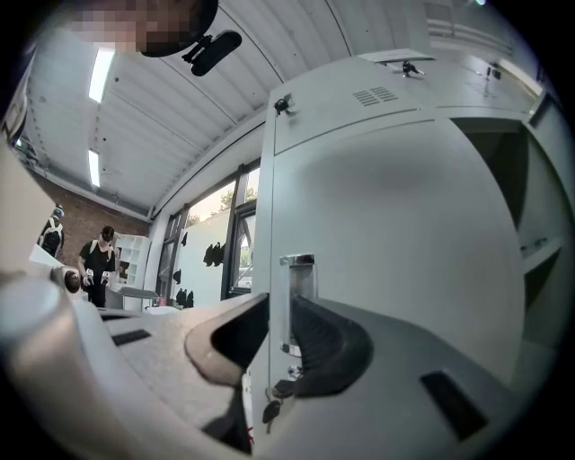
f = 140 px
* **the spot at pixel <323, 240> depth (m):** 0.135
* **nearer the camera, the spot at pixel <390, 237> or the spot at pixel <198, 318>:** spot at pixel <198, 318>
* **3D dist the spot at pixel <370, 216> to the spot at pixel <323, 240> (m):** 0.052
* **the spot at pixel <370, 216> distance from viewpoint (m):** 0.117
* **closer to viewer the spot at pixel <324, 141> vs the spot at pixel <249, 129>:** spot at pixel <324, 141>
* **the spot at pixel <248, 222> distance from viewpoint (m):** 1.359
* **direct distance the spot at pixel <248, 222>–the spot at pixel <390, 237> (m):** 1.333
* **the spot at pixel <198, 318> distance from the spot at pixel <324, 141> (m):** 0.235
